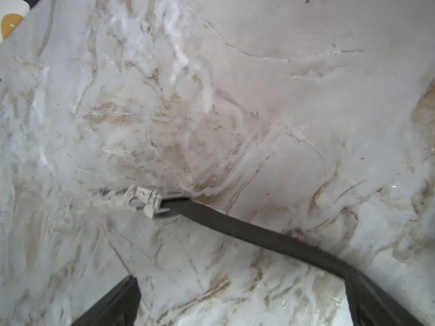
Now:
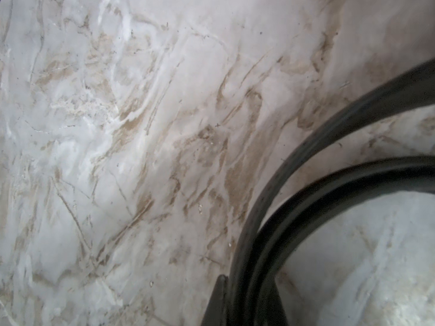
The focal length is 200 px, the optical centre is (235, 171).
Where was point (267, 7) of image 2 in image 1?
[370, 136]
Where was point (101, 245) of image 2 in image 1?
[163, 310]
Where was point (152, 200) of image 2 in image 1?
[229, 281]
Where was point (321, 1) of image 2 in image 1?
[426, 150]
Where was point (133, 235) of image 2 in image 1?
[203, 309]
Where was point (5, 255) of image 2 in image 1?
[35, 290]
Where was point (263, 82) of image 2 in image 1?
[360, 205]
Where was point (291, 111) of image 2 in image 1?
[387, 240]
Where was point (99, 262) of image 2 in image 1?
[160, 325]
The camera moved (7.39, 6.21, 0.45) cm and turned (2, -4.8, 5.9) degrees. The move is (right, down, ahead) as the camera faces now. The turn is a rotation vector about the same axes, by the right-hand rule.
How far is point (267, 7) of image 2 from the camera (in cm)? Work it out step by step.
In image 1: (370, 136)
Lens distortion: small, but non-square pixels can throw off triangulation
Estimated depth ≈ 11.4 cm
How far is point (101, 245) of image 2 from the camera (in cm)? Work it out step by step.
In image 1: (163, 310)
Lens distortion: small, but non-square pixels can throw off triangulation
Estimated depth ≈ 16.1 cm
